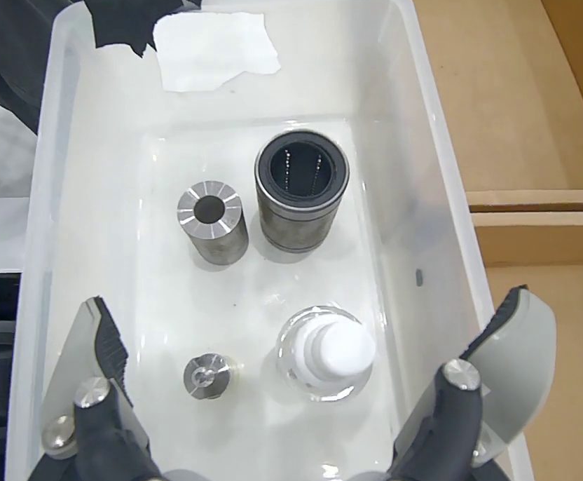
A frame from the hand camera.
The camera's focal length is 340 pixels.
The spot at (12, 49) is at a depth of 15.0 inches.
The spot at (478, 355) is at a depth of 3.3 inches.
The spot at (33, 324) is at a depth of 5.4 inches.
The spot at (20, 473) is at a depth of 4.5 inches.
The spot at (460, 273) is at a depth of 5.7 inches.
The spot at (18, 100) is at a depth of 17.7 inches.
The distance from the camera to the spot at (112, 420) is 2.9 inches.
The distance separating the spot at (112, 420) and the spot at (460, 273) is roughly 5.5 inches.
